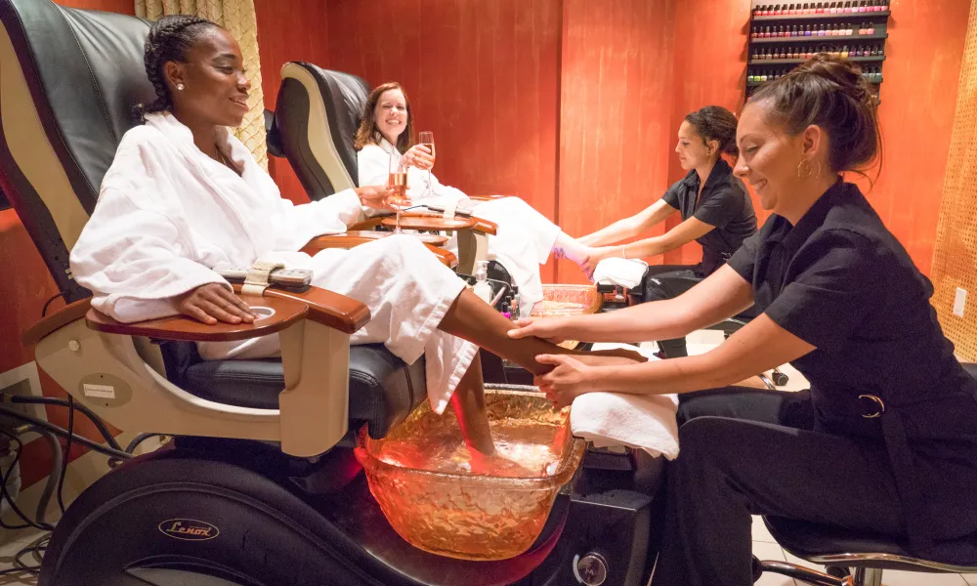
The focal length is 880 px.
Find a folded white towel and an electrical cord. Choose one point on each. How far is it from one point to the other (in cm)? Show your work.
Folded white towel: pixel (627, 418), depth ≈ 170.0 cm
Electrical cord: pixel (66, 454), depth ≈ 232.9 cm
Difference in the image plane ≈ 140.0 cm
Depth difference = 232.9 - 170.0 = 62.9 cm
Distance = √(difference in the image plane² + depth difference²) = √(140.0² + 62.9²) = 153.5 cm
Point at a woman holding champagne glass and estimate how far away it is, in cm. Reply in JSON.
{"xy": [424, 188], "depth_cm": 369.6}
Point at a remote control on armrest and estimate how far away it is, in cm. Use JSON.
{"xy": [273, 277], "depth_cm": 174.6}
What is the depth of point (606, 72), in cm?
465.9
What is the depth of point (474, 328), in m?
1.90
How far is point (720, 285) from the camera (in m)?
1.92
